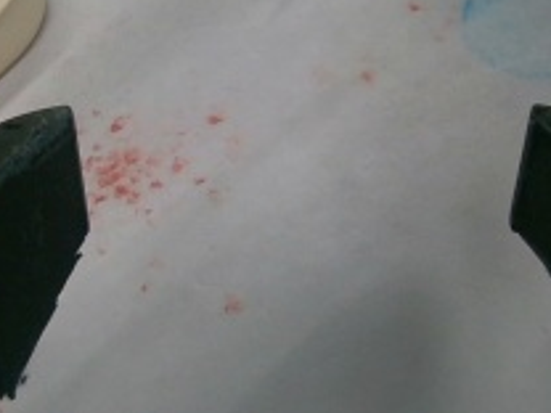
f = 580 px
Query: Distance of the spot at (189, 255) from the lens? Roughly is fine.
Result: 150 mm
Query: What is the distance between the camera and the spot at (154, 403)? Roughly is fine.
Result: 134 mm
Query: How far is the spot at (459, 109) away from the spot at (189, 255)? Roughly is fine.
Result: 80 mm
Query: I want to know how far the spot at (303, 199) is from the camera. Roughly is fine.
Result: 150 mm
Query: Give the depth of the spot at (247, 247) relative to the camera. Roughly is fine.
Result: 147 mm
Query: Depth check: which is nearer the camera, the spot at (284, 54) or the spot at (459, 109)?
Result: the spot at (459, 109)
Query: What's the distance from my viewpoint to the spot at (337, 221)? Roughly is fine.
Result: 144 mm
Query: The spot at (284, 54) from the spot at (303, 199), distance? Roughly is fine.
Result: 52 mm
